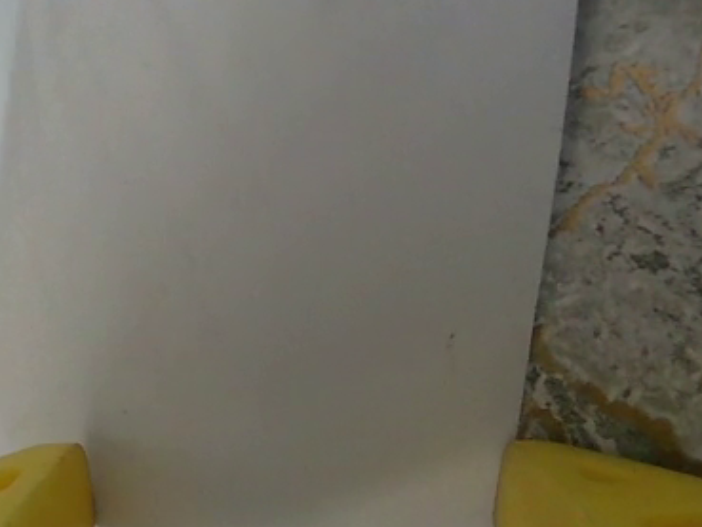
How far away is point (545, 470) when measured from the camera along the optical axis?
0.279 feet

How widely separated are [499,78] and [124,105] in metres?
0.06

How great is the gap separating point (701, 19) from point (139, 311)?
0.309ft

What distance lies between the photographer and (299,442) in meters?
0.12

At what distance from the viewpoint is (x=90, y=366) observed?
13.8 centimetres

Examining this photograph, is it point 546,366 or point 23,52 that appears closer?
point 546,366

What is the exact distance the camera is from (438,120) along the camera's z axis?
0.291 feet

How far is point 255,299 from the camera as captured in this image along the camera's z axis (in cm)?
11.2

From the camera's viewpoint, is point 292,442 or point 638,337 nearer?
point 638,337

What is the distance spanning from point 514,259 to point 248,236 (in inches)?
1.57

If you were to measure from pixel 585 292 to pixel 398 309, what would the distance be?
0.02m

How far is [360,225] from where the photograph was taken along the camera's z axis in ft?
0.32

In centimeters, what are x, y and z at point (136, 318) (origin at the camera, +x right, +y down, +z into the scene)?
(-3.7, 0.9, 12.8)

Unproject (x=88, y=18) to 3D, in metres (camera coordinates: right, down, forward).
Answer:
(-0.043, -0.040, 0.115)

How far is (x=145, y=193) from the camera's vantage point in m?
0.12

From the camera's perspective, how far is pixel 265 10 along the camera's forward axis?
0.10 metres

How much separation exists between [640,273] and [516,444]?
0.03 metres

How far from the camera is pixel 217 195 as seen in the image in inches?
4.34

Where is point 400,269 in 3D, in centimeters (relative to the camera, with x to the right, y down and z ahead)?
(0.6, 0.1, 9.7)

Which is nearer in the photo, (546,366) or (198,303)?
(546,366)

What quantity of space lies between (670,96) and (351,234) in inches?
1.65

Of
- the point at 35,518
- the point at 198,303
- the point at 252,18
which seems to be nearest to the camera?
the point at 35,518

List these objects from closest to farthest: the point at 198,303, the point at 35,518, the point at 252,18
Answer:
the point at 35,518 < the point at 252,18 < the point at 198,303
